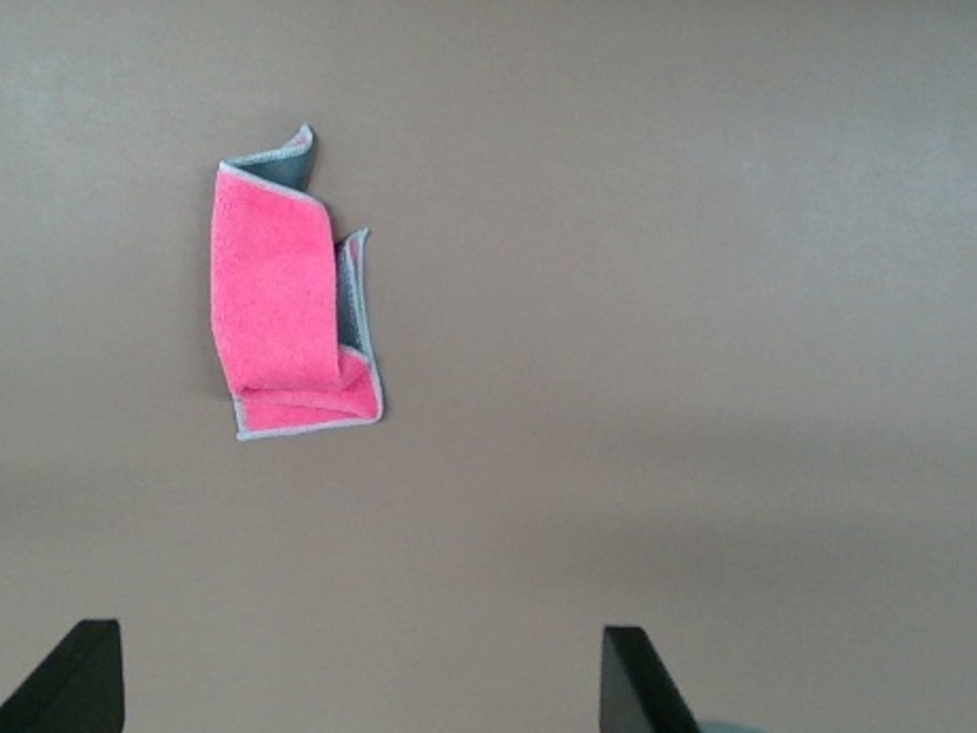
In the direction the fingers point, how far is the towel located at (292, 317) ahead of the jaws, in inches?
15.0
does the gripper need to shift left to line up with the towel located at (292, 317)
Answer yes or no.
yes
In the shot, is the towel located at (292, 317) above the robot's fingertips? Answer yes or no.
yes
